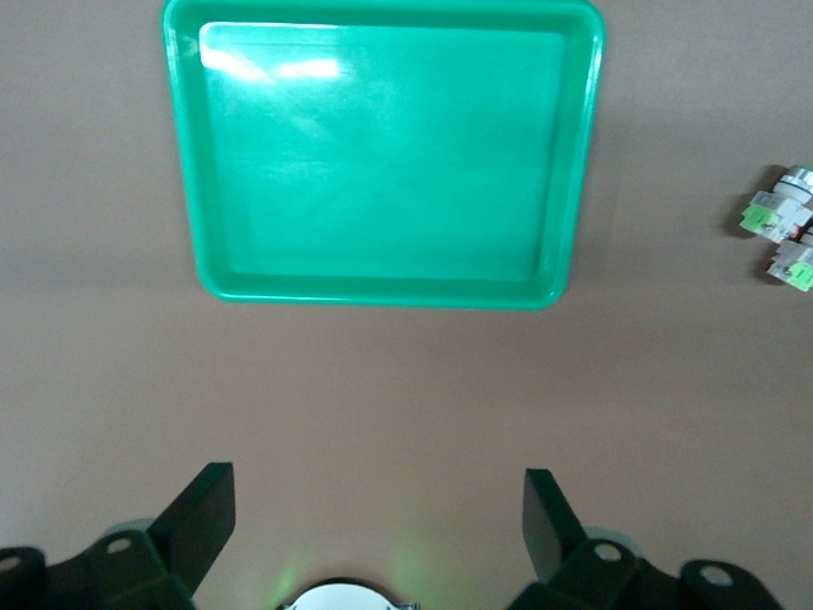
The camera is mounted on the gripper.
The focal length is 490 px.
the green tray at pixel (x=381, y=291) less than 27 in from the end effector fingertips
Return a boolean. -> True
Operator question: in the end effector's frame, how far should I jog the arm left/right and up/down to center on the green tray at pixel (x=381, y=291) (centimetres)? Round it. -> Left 2 cm; up 5 cm
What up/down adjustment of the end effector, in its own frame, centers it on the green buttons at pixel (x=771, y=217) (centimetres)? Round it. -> Up 12 cm
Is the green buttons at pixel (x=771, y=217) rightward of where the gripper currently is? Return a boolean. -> True
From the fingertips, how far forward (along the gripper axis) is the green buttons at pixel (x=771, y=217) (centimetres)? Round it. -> 27 cm
